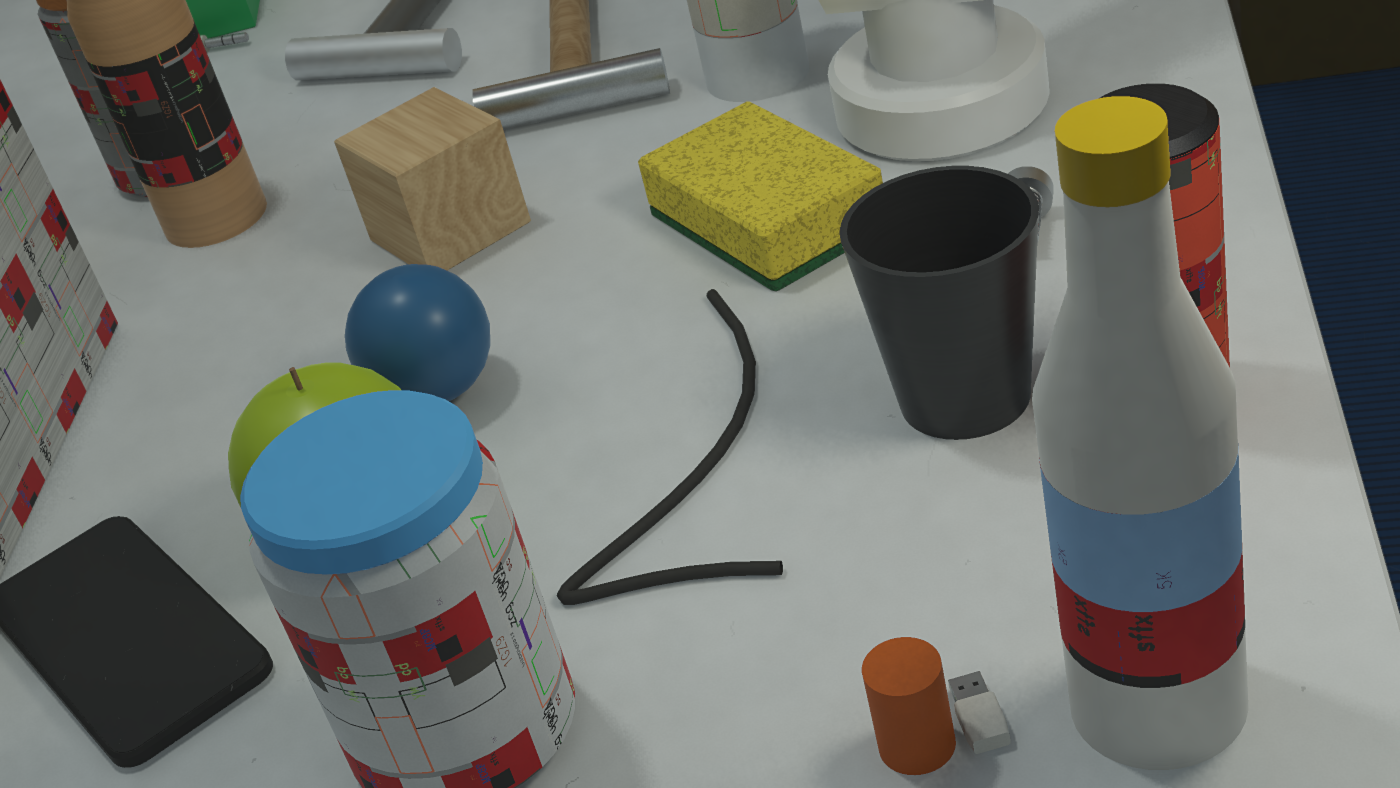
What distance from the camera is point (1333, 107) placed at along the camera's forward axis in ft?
8.688

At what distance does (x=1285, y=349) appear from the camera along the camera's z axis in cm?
77.9

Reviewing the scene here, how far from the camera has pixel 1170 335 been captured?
52.9cm

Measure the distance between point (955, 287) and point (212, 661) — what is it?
331 millimetres

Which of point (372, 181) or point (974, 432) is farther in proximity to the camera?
point (372, 181)

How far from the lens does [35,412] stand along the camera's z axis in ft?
2.917

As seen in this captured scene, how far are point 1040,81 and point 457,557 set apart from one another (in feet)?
1.579

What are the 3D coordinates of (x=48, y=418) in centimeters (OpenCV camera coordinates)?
(-31.5, 1.2, 90.1)

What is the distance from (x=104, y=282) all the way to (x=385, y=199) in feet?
0.623

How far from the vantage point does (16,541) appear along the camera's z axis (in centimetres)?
85.4

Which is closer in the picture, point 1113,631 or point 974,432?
point 1113,631

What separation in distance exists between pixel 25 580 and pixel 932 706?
422 millimetres

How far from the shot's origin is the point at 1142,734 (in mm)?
612

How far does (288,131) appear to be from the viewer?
3.718ft

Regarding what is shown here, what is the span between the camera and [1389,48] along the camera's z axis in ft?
8.775

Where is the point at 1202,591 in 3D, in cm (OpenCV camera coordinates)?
(15.5, 6.1, 57.5)

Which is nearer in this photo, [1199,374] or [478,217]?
[1199,374]

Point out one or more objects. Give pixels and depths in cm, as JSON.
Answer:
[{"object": "jar", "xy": [409, 594], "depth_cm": 60.3}, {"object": "hammer", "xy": [379, 47], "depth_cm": 114.8}]
